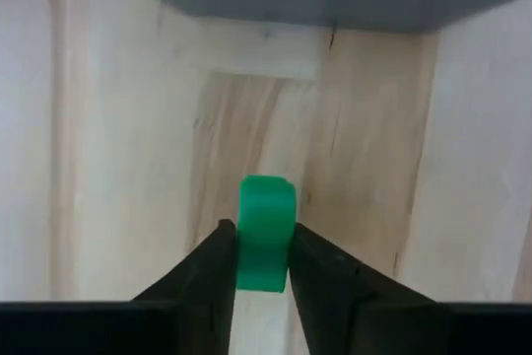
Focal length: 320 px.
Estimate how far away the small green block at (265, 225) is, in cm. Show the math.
True size ≈ 3.6 cm
Edges: (262, 290), (269, 176)
Apparent size = sqrt((269 - 262)^2 + (290 - 176)^2) = 114 px
Distance from the camera = focal length * true size / apparent size = 320 * 3.6 / 114 = 10.1 cm
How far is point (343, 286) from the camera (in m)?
0.064
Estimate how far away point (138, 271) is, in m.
0.137
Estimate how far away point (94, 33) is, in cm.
13.0
